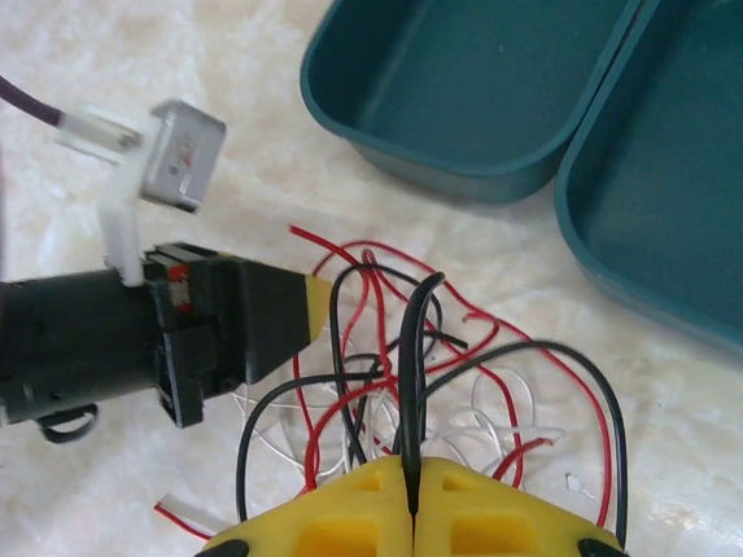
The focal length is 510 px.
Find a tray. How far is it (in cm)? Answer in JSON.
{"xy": [460, 80], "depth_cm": 33.7}
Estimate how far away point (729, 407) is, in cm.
25.0
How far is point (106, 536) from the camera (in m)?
0.32
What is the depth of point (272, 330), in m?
0.24
